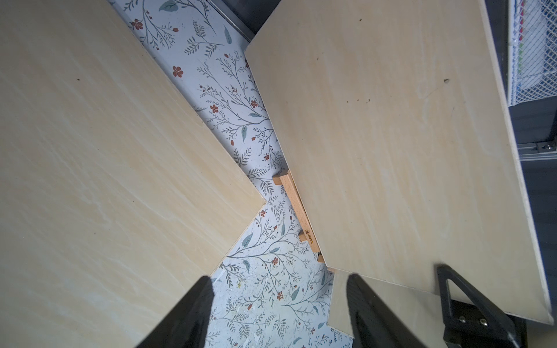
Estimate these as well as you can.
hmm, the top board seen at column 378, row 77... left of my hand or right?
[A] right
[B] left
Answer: A
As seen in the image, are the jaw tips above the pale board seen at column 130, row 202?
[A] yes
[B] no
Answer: B
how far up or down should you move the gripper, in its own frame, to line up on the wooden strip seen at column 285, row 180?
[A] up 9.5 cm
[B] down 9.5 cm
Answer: B
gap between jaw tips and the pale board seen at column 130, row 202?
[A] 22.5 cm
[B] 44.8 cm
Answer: A
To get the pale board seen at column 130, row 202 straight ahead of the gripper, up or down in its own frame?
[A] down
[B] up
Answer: A
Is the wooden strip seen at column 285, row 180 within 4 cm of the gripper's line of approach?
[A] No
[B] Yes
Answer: A
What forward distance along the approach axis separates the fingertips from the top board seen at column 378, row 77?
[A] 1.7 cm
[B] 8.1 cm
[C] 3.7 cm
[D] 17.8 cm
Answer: D
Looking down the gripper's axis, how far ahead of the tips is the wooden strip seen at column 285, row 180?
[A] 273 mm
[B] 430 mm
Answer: A
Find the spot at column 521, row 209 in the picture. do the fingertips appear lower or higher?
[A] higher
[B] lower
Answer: B
